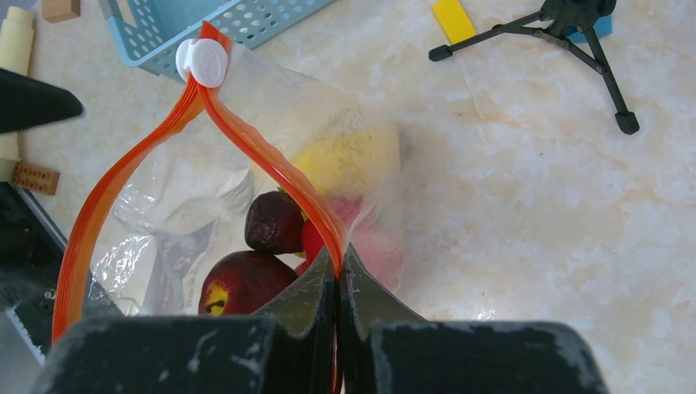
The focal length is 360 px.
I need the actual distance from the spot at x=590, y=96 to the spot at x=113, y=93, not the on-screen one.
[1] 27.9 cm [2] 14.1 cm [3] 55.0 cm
[3] 55.0 cm
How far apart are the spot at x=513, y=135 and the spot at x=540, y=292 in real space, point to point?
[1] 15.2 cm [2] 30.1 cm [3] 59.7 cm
[1] 15.2 cm
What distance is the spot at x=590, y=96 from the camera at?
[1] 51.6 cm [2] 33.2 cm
[2] 33.2 cm
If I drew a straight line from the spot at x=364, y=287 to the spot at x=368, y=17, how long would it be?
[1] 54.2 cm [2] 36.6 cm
[2] 36.6 cm
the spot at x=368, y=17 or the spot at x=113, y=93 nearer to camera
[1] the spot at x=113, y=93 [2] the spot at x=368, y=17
[2] the spot at x=368, y=17
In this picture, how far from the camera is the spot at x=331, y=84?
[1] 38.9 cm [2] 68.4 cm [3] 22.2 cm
[1] 38.9 cm
